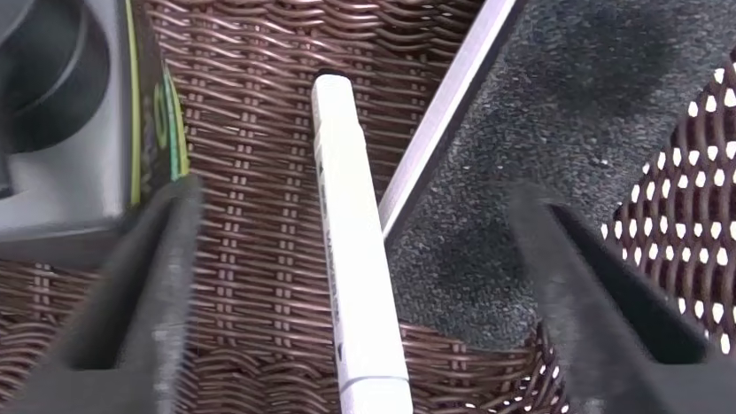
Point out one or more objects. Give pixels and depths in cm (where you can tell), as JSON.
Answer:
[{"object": "slim white marker pen", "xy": [358, 281]}, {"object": "black-topped white eraser", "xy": [568, 94], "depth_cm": 16.3}, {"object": "small black pump bottle", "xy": [36, 94]}]

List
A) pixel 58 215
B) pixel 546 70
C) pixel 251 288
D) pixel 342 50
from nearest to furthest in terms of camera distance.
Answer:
pixel 58 215 → pixel 546 70 → pixel 251 288 → pixel 342 50

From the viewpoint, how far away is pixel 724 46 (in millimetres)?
160

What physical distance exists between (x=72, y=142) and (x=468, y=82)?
11.1 centimetres

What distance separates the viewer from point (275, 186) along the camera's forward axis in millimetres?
217

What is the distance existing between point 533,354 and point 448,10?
131 millimetres

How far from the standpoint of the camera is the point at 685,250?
7.24 inches

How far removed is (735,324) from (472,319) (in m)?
0.07

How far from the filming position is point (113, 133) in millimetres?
99

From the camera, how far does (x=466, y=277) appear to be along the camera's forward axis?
0.598 feet

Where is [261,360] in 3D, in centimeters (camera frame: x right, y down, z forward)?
(-3.9, 5.6, 20.6)

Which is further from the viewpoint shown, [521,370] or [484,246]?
[521,370]

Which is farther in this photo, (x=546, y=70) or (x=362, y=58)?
(x=362, y=58)

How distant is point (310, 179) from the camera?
0.22 meters

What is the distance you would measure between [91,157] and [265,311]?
12.1 centimetres

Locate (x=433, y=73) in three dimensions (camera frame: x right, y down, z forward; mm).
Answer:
(25, -54, 233)

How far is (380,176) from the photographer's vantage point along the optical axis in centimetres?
22.3

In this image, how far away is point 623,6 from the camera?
15.6cm
